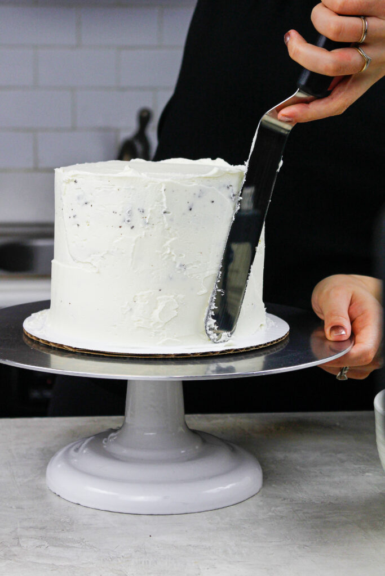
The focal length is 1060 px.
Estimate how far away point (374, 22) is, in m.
0.832
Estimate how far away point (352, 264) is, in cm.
118.5
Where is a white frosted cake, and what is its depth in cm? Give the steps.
Location: (142, 255)
Edge pixels: (47, 340), (244, 167)
Size in the image = sqrt((244 - 47)^2 + (340 - 167)^2) = 262 px
Physical size: about 21.1 cm
Depth = focal length * physical size / size in the image = 1060 * 21.1 / 262 = 85.4 cm
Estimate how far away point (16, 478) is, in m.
0.879
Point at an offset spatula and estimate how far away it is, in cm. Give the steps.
Location: (256, 204)
Edge pixels: (212, 340), (320, 36)
Size in the image = sqrt((320 - 212)^2 + (340 - 36)^2) = 323 px
Physical size: about 26.2 cm
Depth = focal length * physical size / size in the image = 1060 * 26.2 / 323 = 86.0 cm
